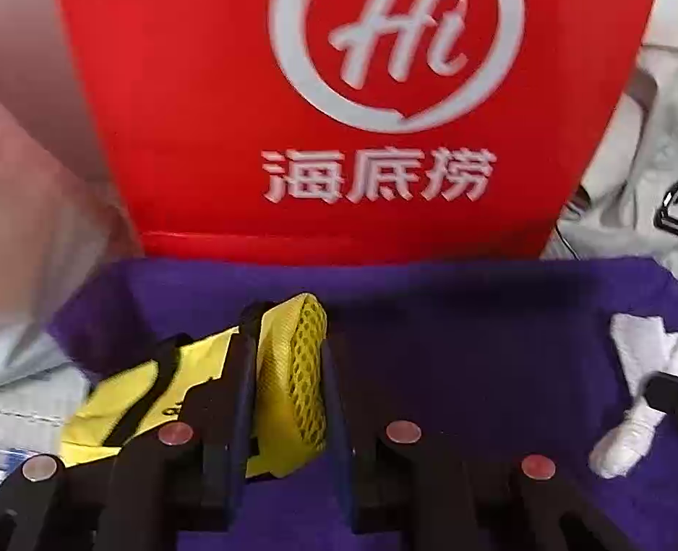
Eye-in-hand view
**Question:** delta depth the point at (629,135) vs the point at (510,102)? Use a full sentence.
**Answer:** The distance from the camera to the point at (629,135) exceeds that to the point at (510,102) by 0.060 meters.

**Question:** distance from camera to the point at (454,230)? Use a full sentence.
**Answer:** The depth of the point at (454,230) is 0.210 meters.

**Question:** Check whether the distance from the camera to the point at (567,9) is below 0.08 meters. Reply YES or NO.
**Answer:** NO.

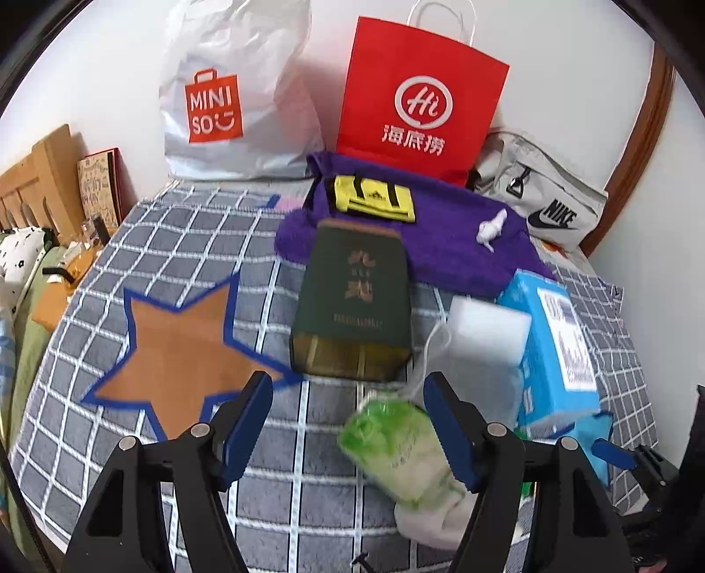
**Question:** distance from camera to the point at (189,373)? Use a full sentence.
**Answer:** The depth of the point at (189,373) is 0.183 meters.

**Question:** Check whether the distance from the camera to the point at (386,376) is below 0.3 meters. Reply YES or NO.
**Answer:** YES.

